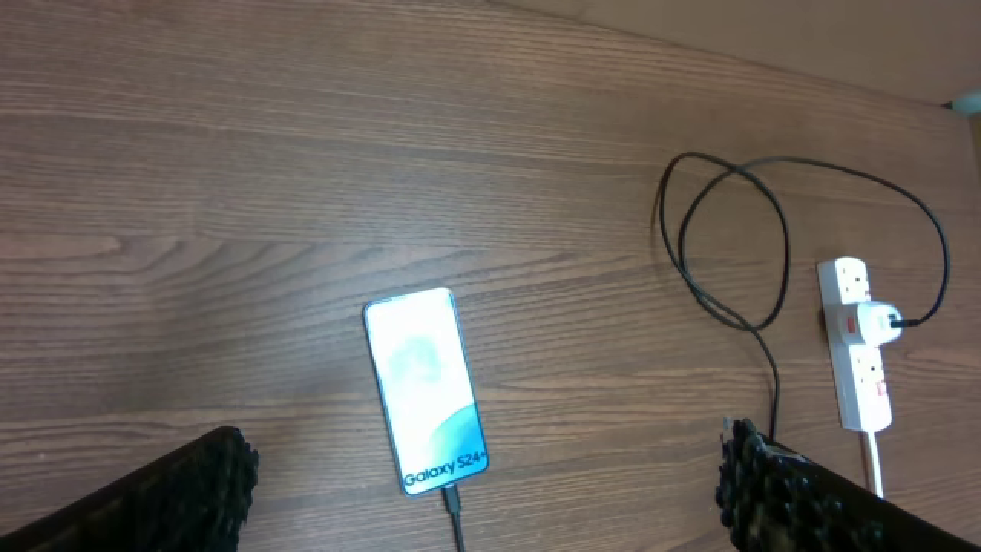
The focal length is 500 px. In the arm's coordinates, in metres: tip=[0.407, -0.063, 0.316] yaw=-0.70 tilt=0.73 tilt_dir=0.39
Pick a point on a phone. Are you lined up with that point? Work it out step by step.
Phone: at (410, 321)
Spot straight below the gripper: (329, 385)
Gap right in the picture ≈ 0.059 m
Gap up in the picture ≈ 0.052 m
Picture right, in the arm's axes = (cos(yaw), sin(yaw)) = (cos(-0.70), sin(-0.70)) = (0.765, -0.644)
Picture up, in the arm's axes = (-sin(yaw), cos(yaw)) = (0.644, 0.765)
Move = gap right · picture right + gap up · picture up = 0.059 · (0.765, -0.644) + 0.052 · (0.644, 0.765) = (0.079, 0.002) m
Target = tip + move = (0.407, -0.063) + (0.079, 0.002) = (0.486, -0.061) m
Distance to move = √(0.079² + 0.002²) = 0.079 m
Lined up (within 0.02 m)? 0.079 ≥ 0.02, so no
